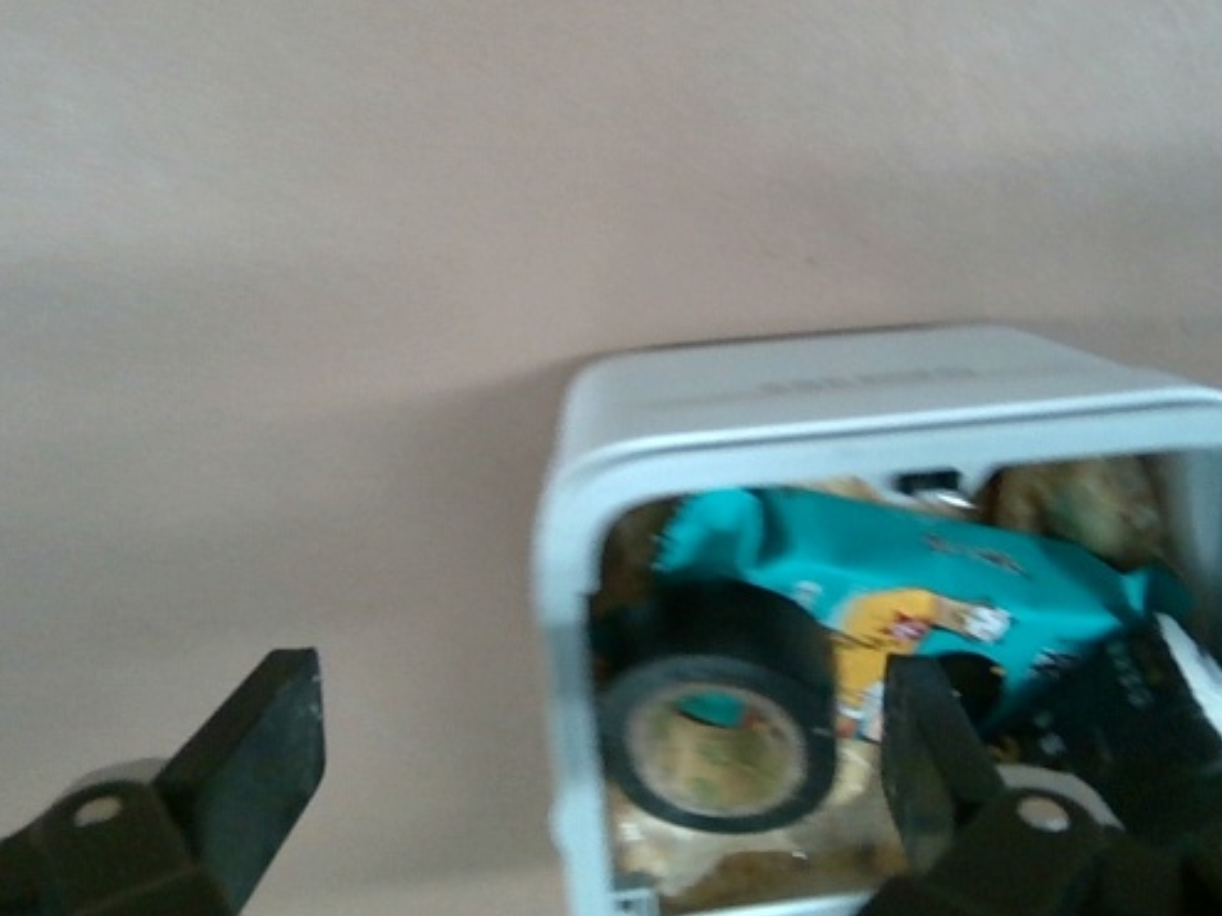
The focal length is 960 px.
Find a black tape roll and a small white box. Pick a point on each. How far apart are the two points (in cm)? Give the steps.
Black tape roll: at (717, 707), depth: about 18.0 cm
Small white box: at (976, 403), depth: about 18.0 cm
Offset in the image plane: about 7.5 cm
Depth offset = 18.0 - 18.0 = 0.0 cm
Distance = sqrt(offset in the image plane^2 + depth offset^2) = sqrt(7.5^2 + 0.0^2) = 7.5 cm
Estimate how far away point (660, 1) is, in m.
0.268
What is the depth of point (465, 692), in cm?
30.7
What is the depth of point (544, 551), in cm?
17.1
